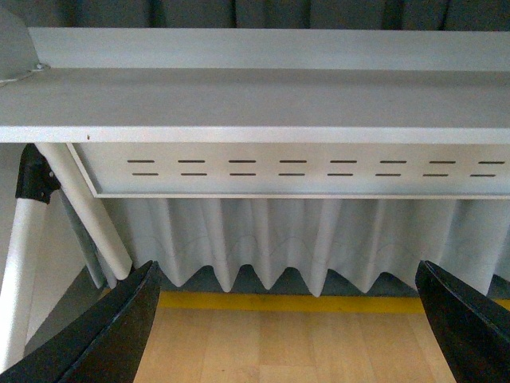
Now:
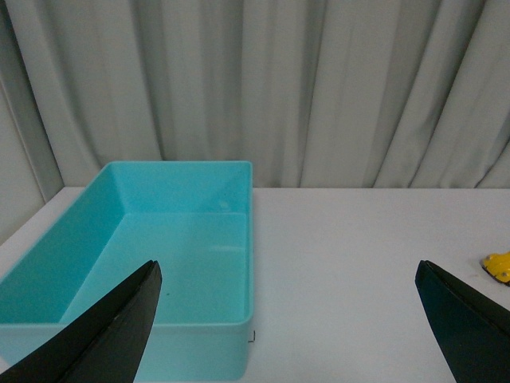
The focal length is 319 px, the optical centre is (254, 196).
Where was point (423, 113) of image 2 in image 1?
hidden
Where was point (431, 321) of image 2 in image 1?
on the gripper
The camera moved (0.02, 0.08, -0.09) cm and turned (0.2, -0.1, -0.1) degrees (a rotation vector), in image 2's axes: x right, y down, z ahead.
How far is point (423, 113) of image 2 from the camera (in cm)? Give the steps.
Same point in image 1: hidden, so can't triangulate
Depth by eye: about 57.6 cm
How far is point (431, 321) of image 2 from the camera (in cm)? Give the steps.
Same point in image 1: it moves with the camera, so can't triangulate
Depth by eye: about 9.3 cm
